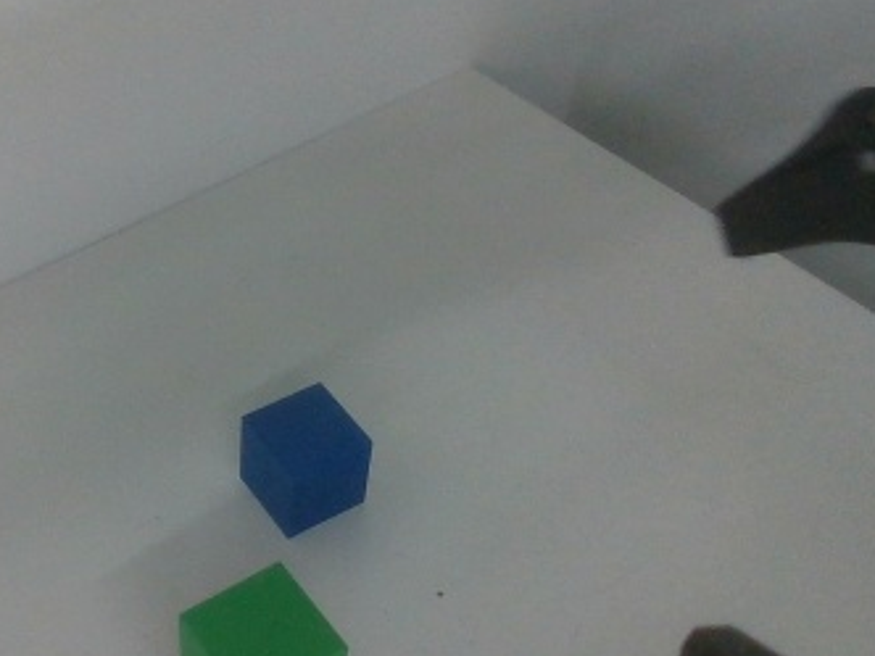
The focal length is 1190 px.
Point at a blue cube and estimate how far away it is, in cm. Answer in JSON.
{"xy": [307, 449], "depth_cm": 60.2}
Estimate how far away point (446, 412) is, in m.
0.682
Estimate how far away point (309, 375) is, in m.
0.703
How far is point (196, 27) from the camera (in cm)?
73.5
